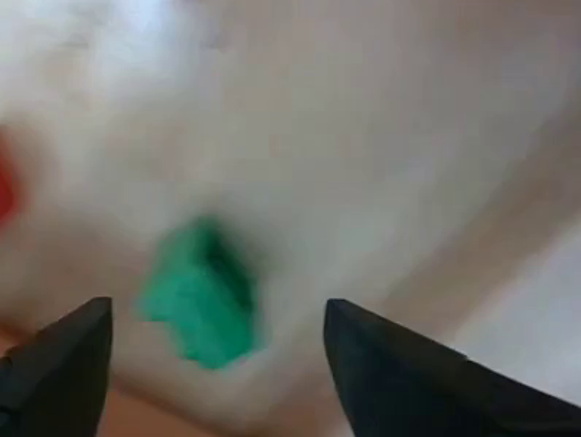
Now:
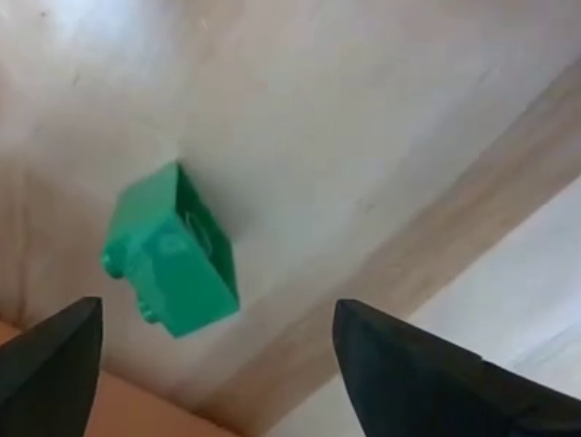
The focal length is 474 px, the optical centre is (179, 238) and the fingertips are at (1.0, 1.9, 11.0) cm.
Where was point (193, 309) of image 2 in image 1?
[224, 343]
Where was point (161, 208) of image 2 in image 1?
[189, 258]
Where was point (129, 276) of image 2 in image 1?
[168, 318]
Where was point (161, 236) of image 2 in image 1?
[192, 279]
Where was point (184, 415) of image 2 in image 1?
out of view
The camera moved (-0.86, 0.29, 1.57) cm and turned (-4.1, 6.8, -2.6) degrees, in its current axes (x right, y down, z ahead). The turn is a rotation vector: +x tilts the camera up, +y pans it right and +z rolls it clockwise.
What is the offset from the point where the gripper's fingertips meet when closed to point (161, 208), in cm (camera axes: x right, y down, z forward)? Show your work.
Match in image 1: (189, 258)
Lens distortion: small
Without the rotation = (189, 258) rotated by (4.1, -6.8, 2.6) degrees = (132, 223)
Disparity in x = 132 - 161 = -29 px
Pixels from centre = 132 - 179 = -47 px
Depth = (focal length * move right - pixels from centre * move ahead) / disparity = (474 * (-0.86) - (-47) * 1.57) / (-29) = (-407.64 - (-73.79)) / (-29) = -333.85 / (-29) = 11.5 cm
Right of the camera = (x - centre x) * depth / focal length = (161 - 179) * 11.5 / 474 = -0.4 cm
Down from the camera = (y - centre y) * depth / focal length = (208 - 238) * 11.5 / 474 = -0.7 cm
From the fingertips = (right, down, depth) - fingertips = (-0.4, -0.7, 11.5) - (1.0, 1.9, 11.0) = (-1.4, -2.6, 0.5) cm
Between the fingers? no
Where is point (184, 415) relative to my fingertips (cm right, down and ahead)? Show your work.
Match in image 1: out of view, so can't triangulate
Estimated depth ~ 15.8 cm
Right of the camera = (x - centre x) * depth / focal length = (184 - 179) * 15.8 / 474 = 0.2 cm
Down from the camera = (y - centre y) * depth / focal length = (415 - 238) * 15.8 / 474 = 5.9 cm
From the fingertips = (right, down, depth) - fingertips = (0.2, 5.9, 15.8) - (1.0, 1.9, 11.0) = (-0.8, 4.0, 4.8) cm
Between the fingers? no
